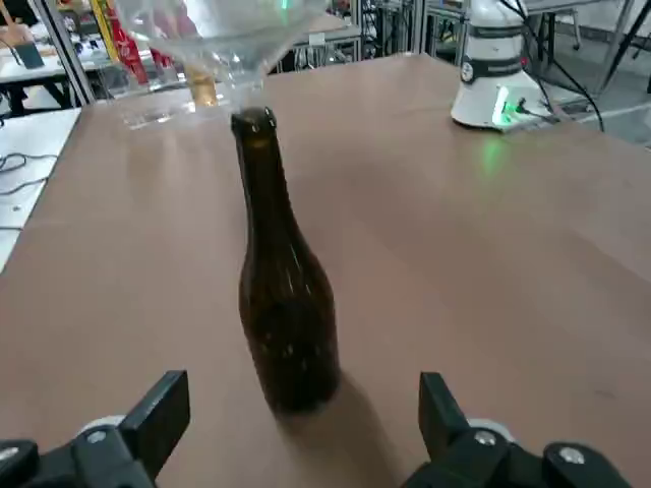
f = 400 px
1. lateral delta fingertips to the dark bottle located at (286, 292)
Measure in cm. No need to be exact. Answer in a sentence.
With respect to the gripper tips, the lateral displacement of the dark bottle located at (286, 292) is 3 centimetres left.
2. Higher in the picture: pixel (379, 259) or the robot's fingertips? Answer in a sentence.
In the picture, pixel (379, 259) appears higher than the robot's fingertips.
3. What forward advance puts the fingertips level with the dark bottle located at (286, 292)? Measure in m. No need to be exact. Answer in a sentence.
The along-axis distance from the fingertips to the dark bottle located at (286, 292) works out to 0.16 metres.
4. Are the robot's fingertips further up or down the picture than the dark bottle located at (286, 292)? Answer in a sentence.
In the picture, the robot's fingertips appear further down.
